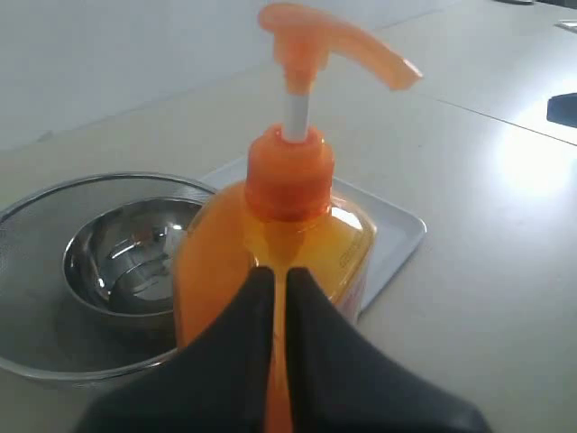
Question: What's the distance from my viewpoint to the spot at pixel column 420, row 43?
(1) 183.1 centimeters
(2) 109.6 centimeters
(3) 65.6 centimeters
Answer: (2) 109.6 centimeters

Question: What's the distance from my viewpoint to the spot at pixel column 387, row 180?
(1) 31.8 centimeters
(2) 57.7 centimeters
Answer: (2) 57.7 centimeters

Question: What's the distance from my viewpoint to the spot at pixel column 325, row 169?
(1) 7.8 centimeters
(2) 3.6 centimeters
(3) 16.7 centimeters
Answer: (3) 16.7 centimeters

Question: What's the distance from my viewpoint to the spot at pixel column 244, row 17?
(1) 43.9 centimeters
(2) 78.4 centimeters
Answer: (2) 78.4 centimeters

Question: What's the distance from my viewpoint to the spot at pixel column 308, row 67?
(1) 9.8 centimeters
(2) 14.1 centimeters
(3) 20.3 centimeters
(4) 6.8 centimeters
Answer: (2) 14.1 centimeters

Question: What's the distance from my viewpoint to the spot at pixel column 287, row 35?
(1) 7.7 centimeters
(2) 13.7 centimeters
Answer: (2) 13.7 centimeters

